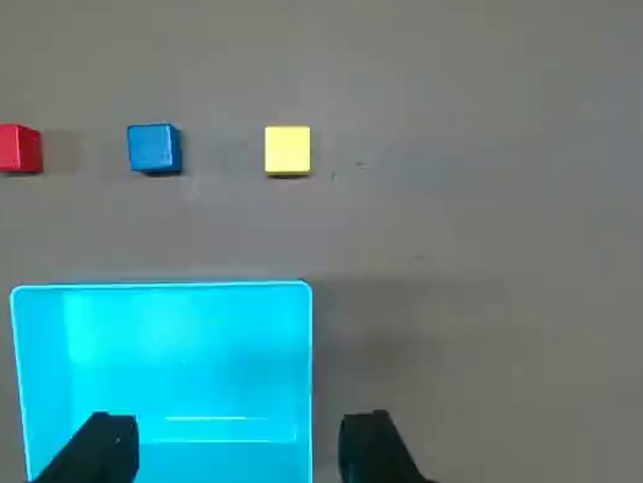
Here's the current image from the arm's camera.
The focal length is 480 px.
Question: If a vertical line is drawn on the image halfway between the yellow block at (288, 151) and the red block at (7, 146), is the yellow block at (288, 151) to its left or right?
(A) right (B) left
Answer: (A)

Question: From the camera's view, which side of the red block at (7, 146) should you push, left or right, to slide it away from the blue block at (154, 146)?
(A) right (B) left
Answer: (A)

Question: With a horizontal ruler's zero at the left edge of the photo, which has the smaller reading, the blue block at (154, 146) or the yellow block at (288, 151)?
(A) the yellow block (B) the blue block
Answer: (B)

